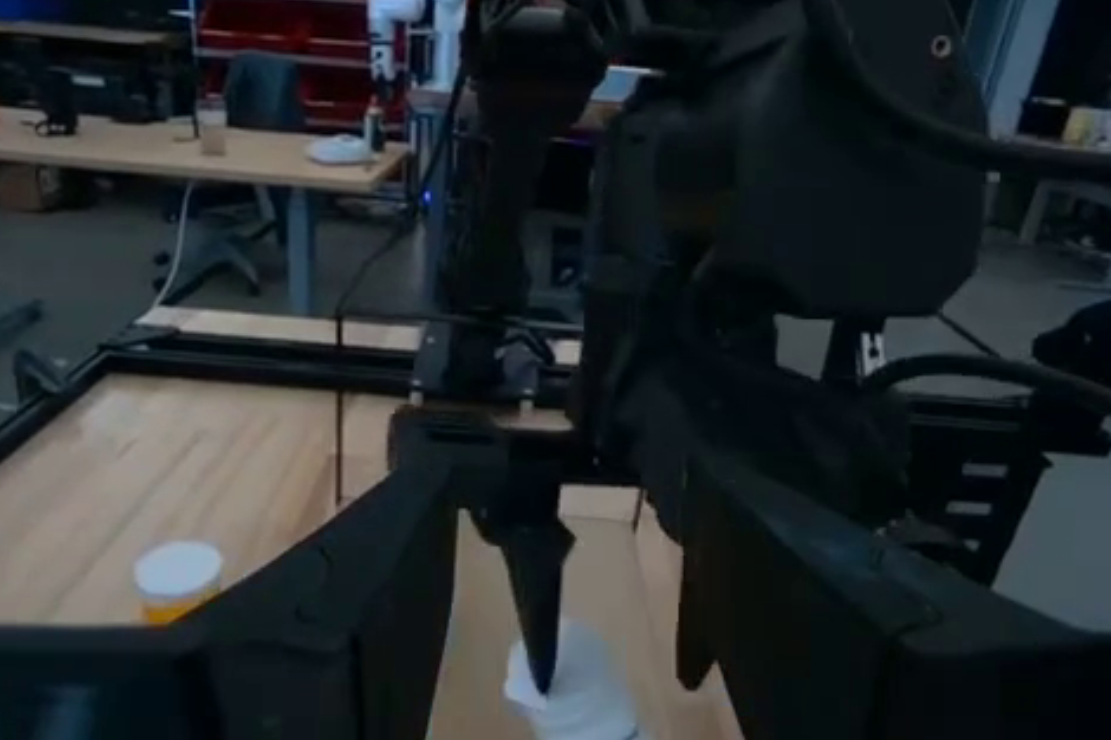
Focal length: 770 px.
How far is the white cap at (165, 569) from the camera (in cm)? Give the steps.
Real size ≈ 4.3 cm
Endpoints: (135, 569), (218, 569)
Size in pixels = 218 - 135 = 83 px
Depth = focal length · real size / size in pixels = 770 · 4.3 / 83 = 39.9 cm
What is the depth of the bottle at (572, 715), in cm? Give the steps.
Real size ≈ 3.7 cm
Endpoints: (536, 734), (624, 689)
Size in pixels = √((624 - 536)² + (734 - 689)²) = 99 px
Depth = focal length · real size / size in pixels = 770 · 3.7 / 99 = 28.8 cm
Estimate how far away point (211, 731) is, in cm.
3.5
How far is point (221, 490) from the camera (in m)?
0.598
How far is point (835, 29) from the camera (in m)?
0.163
